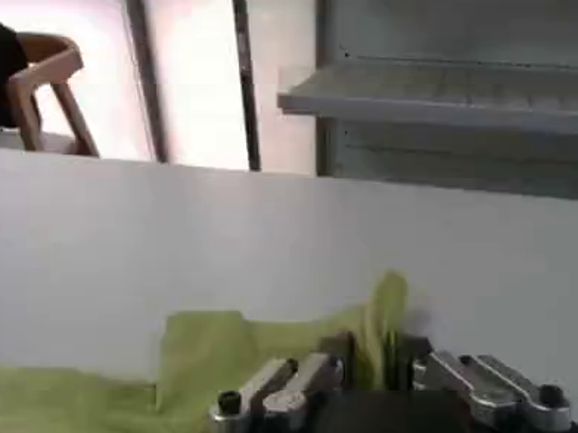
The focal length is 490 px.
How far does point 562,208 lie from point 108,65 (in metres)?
1.827

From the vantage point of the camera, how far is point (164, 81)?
1.789 m

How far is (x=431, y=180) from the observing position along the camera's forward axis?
1318 mm

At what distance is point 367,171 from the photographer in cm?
137.0

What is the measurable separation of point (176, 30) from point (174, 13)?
0.159 ft

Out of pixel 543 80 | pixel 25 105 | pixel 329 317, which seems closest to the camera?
pixel 329 317

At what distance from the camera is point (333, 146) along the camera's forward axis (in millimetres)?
1373

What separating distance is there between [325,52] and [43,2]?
3.721ft

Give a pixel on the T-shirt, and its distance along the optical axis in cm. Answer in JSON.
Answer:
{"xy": [64, 423], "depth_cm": 20.3}

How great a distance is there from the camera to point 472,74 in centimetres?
102.8

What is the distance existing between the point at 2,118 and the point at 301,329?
1785 millimetres

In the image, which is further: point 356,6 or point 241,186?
point 356,6

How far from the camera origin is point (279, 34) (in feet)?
5.018

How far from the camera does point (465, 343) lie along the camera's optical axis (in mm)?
216

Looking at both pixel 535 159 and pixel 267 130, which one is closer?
pixel 535 159

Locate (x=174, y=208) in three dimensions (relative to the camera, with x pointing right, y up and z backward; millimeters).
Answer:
(-82, 5, -376)

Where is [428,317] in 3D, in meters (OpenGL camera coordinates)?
(0.070, -0.050, -0.235)

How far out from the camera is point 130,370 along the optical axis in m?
0.224
